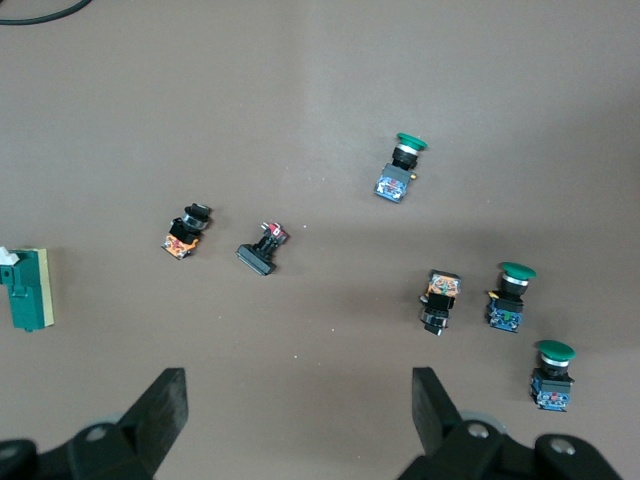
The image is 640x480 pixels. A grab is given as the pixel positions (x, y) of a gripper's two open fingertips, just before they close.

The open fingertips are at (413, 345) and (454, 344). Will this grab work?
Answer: No

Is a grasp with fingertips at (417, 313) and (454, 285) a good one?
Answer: No

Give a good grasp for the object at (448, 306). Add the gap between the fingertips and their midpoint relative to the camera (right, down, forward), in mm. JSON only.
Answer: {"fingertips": [[412, 293], [458, 306]], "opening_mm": 59, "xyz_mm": [143, 74, 490]}

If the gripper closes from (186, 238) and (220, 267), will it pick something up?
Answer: No

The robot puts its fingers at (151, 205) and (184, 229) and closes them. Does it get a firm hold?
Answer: No

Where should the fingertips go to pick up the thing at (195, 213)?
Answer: [[171, 218], [207, 243]]

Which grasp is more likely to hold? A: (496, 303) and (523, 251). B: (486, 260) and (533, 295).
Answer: B

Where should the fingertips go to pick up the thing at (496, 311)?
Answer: [[473, 288], [534, 301]]

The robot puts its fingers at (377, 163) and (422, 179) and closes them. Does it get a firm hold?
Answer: Yes

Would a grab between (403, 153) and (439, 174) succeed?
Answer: No

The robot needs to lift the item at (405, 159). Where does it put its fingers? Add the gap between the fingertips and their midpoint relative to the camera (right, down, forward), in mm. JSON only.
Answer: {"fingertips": [[379, 160], [422, 178]], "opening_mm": 58, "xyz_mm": [96, -88, 474]}

